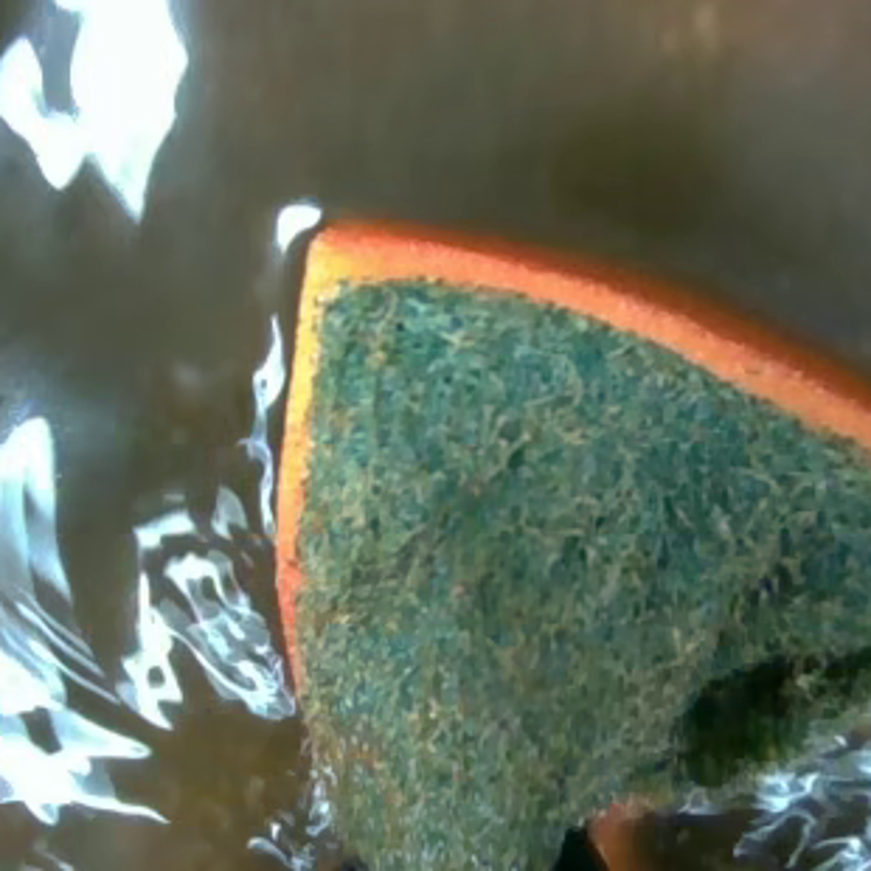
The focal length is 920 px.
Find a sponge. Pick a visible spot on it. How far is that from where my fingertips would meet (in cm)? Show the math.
Where the fingertips would meet: pixel (468, 825), depth ≈ 9.5 cm
Sponge: pixel (639, 546), depth ≈ 7.2 cm
Ahead = object depth - fingertip depth = 7.2 - 9.5 = -2.3 cm
Right of the fingertips ≈ 1.4 cm
Down from the fingertips ≈ -3.0 cm
Straight-line distance = √(ahead² + right² + down²) = √((-2.3)² + 1.4² + (-3.0)²) = 4.0 cm
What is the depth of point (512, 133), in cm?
7.5
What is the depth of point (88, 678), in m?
0.09
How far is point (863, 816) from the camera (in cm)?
8.7
